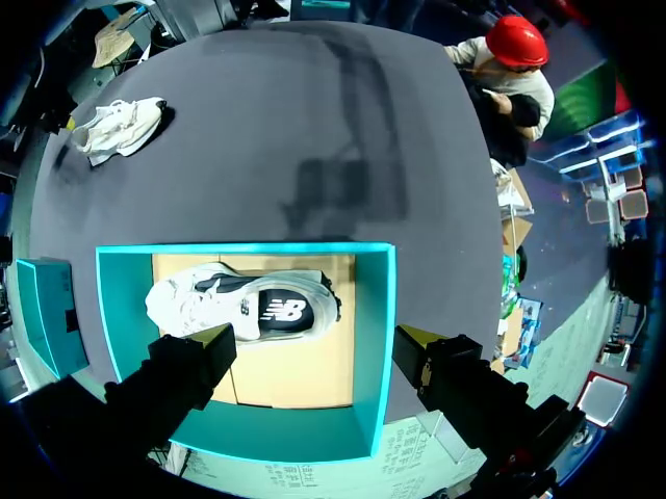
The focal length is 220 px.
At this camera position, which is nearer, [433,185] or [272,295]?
[272,295]

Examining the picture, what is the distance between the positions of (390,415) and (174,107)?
788 millimetres

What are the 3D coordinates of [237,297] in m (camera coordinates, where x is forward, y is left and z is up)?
(0.231, 0.098, -0.055)

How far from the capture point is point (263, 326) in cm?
26.5

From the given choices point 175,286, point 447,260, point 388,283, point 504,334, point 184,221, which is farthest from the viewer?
point 504,334

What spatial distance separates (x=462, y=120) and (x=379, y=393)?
1.809 ft

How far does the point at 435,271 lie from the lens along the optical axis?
1.155 ft

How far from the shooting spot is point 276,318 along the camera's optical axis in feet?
0.908

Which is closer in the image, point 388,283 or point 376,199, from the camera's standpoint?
point 388,283

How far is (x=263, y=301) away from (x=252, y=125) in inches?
11.69

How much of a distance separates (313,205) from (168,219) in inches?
10.24

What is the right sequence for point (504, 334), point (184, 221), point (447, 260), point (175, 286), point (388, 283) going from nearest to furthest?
point (388, 283), point (175, 286), point (184, 221), point (447, 260), point (504, 334)

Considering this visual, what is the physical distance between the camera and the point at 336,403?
32.4cm

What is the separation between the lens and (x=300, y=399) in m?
0.320

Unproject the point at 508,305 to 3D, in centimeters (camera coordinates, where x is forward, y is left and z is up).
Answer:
(73.4, -85.5, -26.2)

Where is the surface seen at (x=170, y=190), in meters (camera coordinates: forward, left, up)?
(0.316, 0.278, 0.105)

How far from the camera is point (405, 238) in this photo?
0.348m

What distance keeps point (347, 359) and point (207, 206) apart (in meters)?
0.342

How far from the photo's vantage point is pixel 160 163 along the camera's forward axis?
1.029 ft

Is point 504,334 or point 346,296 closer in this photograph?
point 346,296

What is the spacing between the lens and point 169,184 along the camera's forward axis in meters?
0.316

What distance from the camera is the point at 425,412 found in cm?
34.5

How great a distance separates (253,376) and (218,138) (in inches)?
16.57
